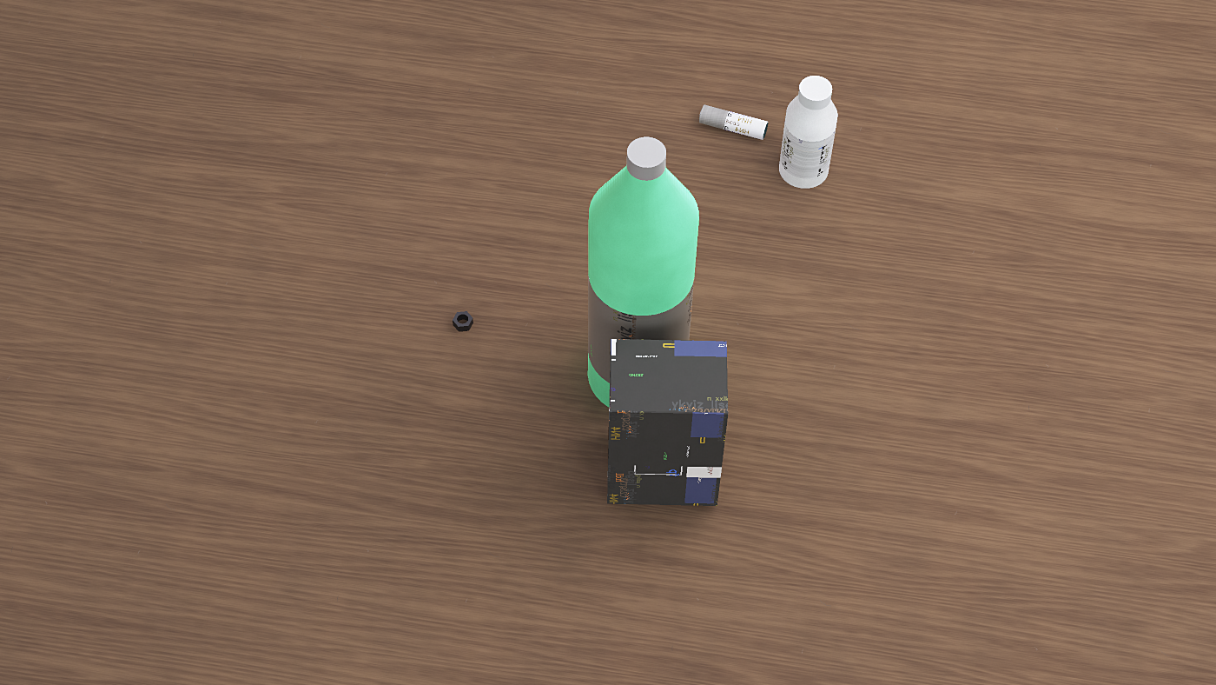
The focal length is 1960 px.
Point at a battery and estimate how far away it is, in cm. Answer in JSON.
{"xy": [733, 122], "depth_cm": 189.2}
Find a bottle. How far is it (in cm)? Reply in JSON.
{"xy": [639, 258], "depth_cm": 153.2}
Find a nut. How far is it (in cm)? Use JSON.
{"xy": [462, 316], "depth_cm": 177.6}
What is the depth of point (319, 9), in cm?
198.9
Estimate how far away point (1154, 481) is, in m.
1.695
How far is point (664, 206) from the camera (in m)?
1.516
